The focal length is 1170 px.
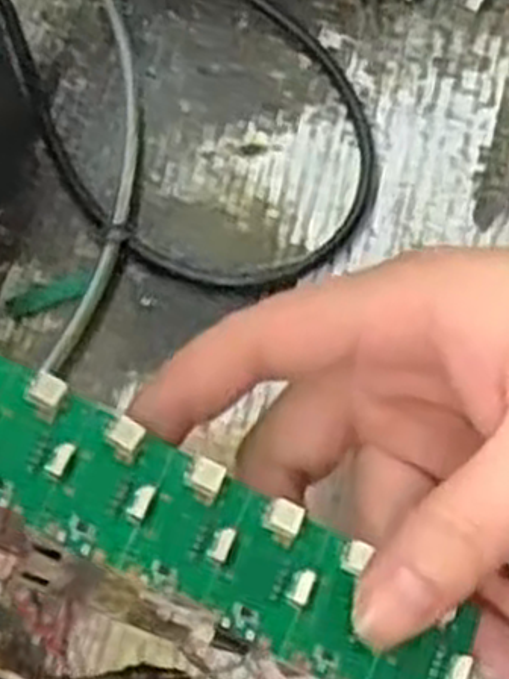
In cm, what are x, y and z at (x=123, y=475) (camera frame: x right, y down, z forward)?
(-2.9, 3.0, 25.9)

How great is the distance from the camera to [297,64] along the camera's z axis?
37.6 centimetres

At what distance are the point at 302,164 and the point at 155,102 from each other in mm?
52

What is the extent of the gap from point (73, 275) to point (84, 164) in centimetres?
3.8

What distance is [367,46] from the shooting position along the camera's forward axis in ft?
1.246

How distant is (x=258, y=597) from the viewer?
25.9 cm

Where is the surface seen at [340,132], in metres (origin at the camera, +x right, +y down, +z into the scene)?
(0.027, -0.065, 0.367)

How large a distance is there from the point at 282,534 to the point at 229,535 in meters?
0.012

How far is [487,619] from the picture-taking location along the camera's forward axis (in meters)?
0.274

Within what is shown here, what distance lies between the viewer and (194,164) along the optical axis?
0.365 metres

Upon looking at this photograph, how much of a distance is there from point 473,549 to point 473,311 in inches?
2.02

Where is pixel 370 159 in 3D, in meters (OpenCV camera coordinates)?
(0.036, -0.056, 0.363)

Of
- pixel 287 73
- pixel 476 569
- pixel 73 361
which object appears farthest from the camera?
pixel 287 73

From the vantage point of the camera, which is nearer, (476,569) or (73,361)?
(476,569)

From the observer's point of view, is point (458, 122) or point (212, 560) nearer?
point (212, 560)

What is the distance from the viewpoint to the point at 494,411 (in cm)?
26.7

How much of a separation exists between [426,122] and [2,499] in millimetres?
191

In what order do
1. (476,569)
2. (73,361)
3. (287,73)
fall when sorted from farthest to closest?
(287,73), (73,361), (476,569)

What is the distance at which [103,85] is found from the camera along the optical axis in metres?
0.376

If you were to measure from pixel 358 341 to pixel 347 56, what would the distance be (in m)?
0.143

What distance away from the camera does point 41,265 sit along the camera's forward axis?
35.2 cm

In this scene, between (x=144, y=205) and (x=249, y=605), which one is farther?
(x=144, y=205)

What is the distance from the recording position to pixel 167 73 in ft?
1.234
